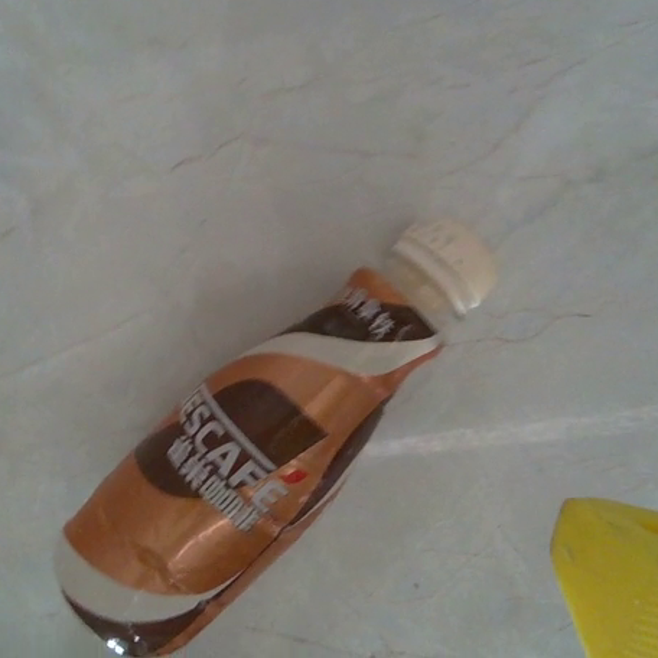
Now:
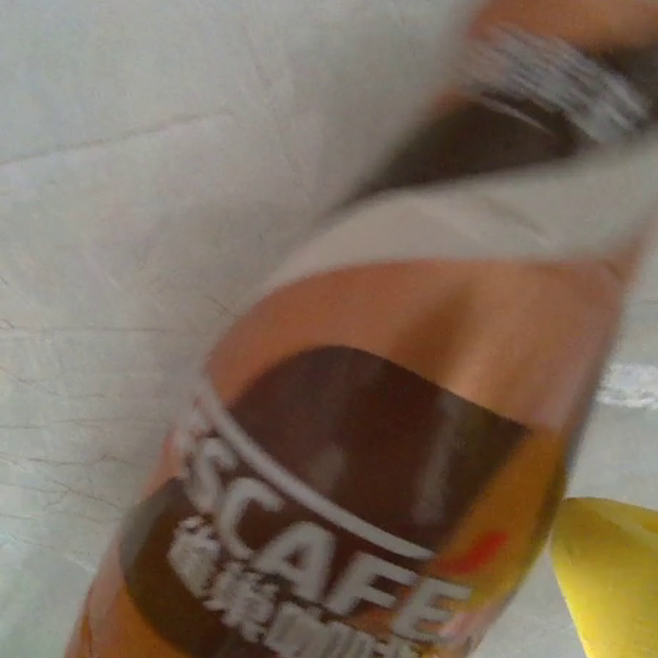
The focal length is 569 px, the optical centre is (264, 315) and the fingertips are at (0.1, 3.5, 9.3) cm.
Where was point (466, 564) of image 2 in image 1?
[288, 479]
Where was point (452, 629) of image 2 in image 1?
[275, 509]
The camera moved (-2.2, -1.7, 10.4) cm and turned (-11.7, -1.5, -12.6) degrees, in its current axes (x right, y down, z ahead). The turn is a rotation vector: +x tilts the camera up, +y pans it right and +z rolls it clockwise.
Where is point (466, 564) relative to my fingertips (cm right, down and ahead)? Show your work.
In image 1: (288, 479)
Lens distortion: small
Without the rotation = (288, 479) rotated by (11.7, 1.5, 12.6) degrees = (279, 362)
Disparity in y = 362 − 564 = -202 px
Pixels from centre = 362 − 315 = 47 px
Depth = (focal length × move down − pixels from centre × move ahead) / disparity = (569 × (-1.7) − 47 × 10.4) / (-202) = (-967.3 − 488.8) / (-202) = -1456.1 / (-202) = 7.2 cm
Right of the camera = (x − centre x) × depth / focal length = (466 − 264) × 7.2 / 569 = 2.6 cm
Down from the camera = (y − centre y) × depth / focal length = (564 − 315) × 7.2 / 569 = 3.2 cm
Offset = (right, down, depth) − fingertips = (2.6, 3.2, 7.2) − (0.1, 3.5, 9.3) = (2.5, -0.3, -2.1) cm
Between the fingers? maybe
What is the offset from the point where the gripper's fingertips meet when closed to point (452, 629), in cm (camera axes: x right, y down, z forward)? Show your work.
In image 1: (275, 509)
Lens distortion: small
Without the rotation = (275, 509) rotated by (11.7, 1.5, 12.6) degrees = (261, 386)
Disparity in y = 386 − 629 = -243 px
Pixels from centre = 386 − 315 = 71 px
Depth = (focal length × move down − pixels from centre × move ahead) / disparity = (569 × (-1.7) − 71 × 10.4) / (-243) = (-967.3 − 738.4) / (-243) = -1705.7 / (-243) = 7.0 cm
Right of the camera = (x − centre x) × depth / focal length = (452 − 264) × 7.0 / 569 = 2.3 cm
Down from the camera = (y − centre y) × depth / focal length = (629 − 315) × 7.0 / 569 = 3.9 cm
Offset = (right, down, depth) − fingertips = (2.3, 3.9, 7.0) − (0.1, 3.5, 9.3) = (2.2, 0.4, -2.3) cm
Between the fingers? maybe
